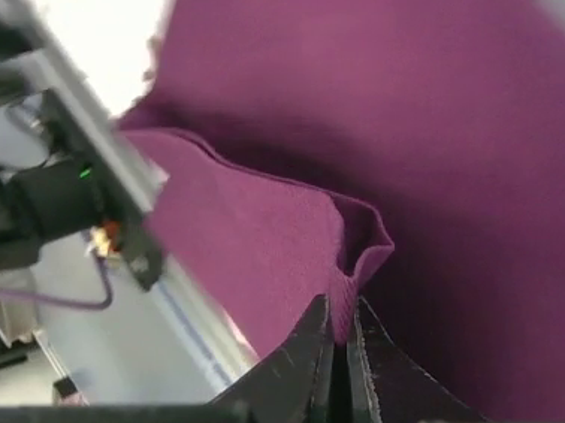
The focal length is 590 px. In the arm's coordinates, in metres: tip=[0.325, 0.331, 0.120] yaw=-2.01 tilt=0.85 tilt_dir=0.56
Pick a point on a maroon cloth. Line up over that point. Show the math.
Maroon cloth: pixel (353, 51)
Spot straight below the gripper: (493, 220)
Gap right in the picture ~ -0.042 m
Gap up in the picture ~ 0.053 m
Picture right, in the arm's axes = (cos(yaw), sin(yaw)) = (cos(-2.01), sin(-2.01)) = (-0.425, -0.905)
Picture up, in the arm's axes = (-sin(yaw), cos(yaw)) = (0.905, -0.425)
Move = gap right * picture right + gap up * picture up = -0.042 * (-0.425, -0.905) + 0.053 * (0.905, -0.425) = (0.066, 0.015) m
Goal = tip + move = (0.325, 0.331) + (0.066, 0.015) = (0.391, 0.346) m
Length of the move = sqrt(0.066**2 + 0.015**2) = 0.068 m
Lined up to begin with (within 0.02 m)? 0.068 >= 0.02, so no
